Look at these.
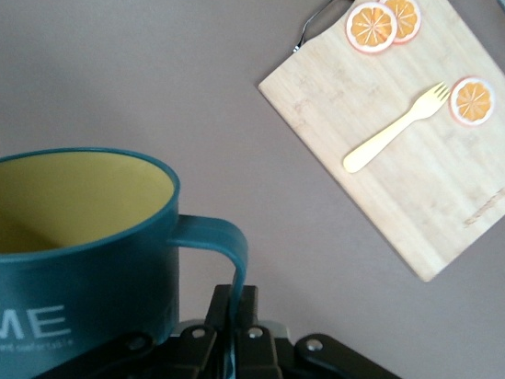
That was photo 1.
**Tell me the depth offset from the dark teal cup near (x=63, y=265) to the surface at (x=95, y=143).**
Approximately 33.2cm

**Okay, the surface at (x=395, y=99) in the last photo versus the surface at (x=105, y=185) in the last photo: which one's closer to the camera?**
The surface at (x=105, y=185) in the last photo

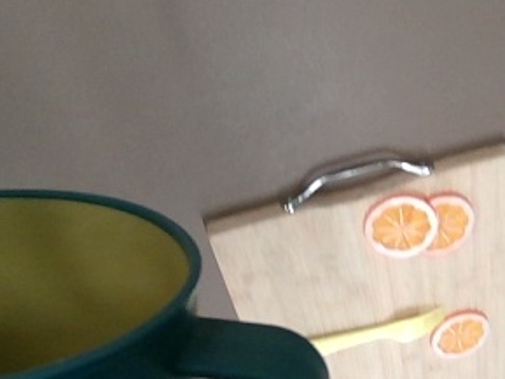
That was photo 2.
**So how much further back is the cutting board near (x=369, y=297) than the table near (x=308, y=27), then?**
Approximately 11.7cm

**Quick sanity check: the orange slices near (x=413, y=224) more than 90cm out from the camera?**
No

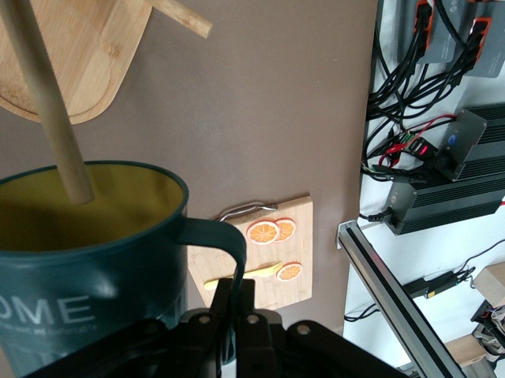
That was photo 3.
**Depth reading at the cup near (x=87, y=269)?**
Approximately 9.6cm

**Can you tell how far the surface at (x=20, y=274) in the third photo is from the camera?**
Approximately 9.1cm

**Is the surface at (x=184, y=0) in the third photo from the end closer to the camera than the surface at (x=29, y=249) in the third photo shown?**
No

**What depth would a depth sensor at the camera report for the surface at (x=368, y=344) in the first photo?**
Approximately 47.9cm

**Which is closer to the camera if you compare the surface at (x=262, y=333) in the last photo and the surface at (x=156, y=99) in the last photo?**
The surface at (x=262, y=333) in the last photo

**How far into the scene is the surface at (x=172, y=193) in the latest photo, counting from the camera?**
Approximately 15.0cm

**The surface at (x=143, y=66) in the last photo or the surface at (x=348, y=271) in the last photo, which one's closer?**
The surface at (x=143, y=66) in the last photo

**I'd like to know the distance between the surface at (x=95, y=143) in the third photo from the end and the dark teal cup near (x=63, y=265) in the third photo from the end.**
Approximately 36.7cm

